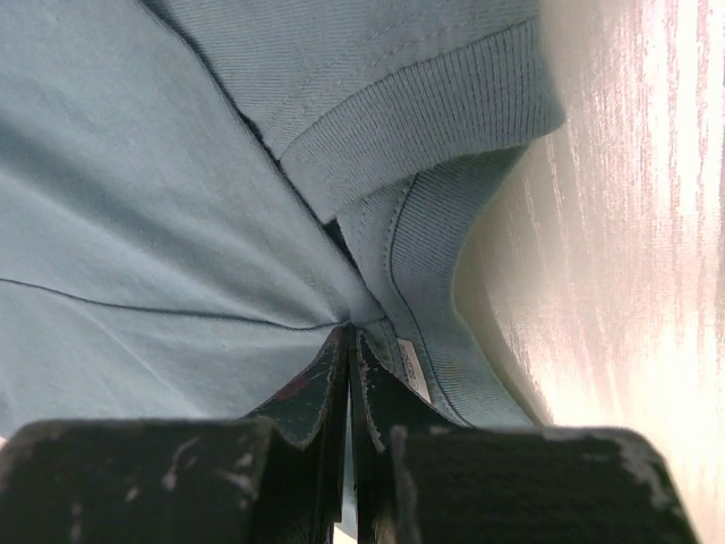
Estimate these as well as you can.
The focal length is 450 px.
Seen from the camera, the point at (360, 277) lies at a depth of 5.0 inches.
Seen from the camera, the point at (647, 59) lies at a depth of 3.2 inches.
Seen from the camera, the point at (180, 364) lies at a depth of 7.3 inches.
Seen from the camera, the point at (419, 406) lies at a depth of 3.3 inches.
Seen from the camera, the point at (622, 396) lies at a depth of 5.0 inches.
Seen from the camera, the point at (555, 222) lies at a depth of 4.1 inches.
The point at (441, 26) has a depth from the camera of 3.4 inches.
